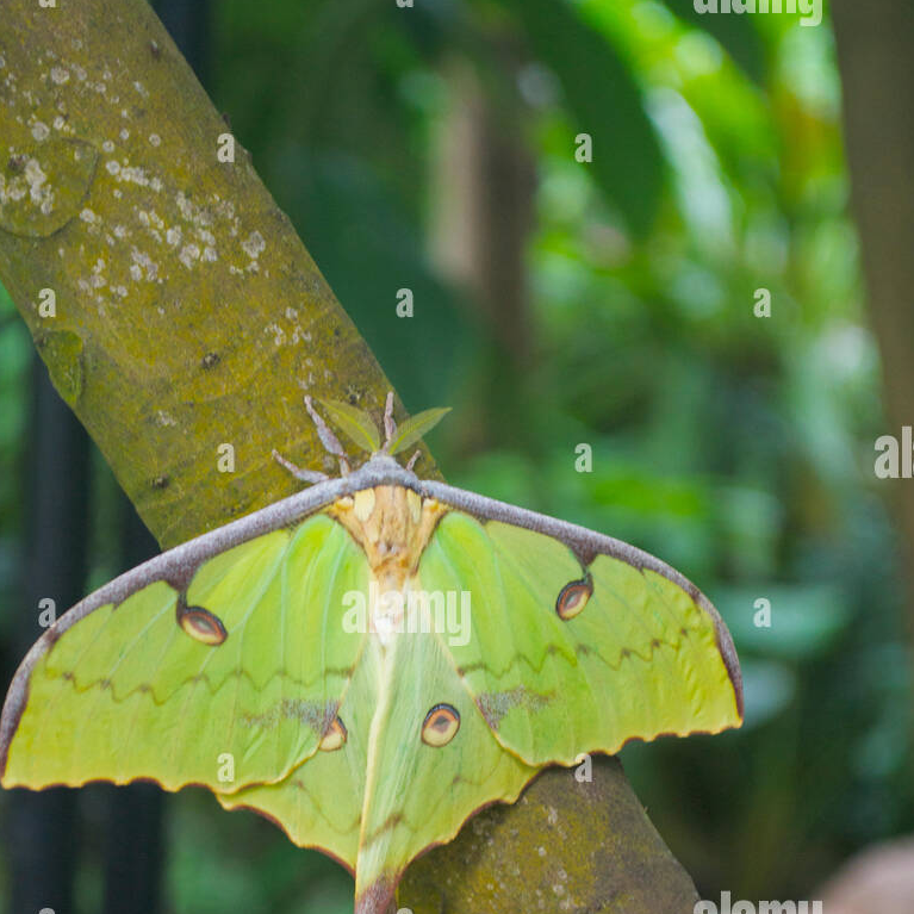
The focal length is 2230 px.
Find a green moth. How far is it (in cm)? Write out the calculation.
Position in the image: (370, 695)
Endpoints: (5, 781), (701, 596)
Size in the image = sqrt((701 - 5)^2 + (781 - 596)^2) = 720 px
Actual size ≈ 11.7 cm
Depth = focal length * actual size / size in the image = 2230 * 11.7 / 720 = 36.2 cm
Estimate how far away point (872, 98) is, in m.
0.541
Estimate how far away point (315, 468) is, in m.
0.368
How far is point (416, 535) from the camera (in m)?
0.361
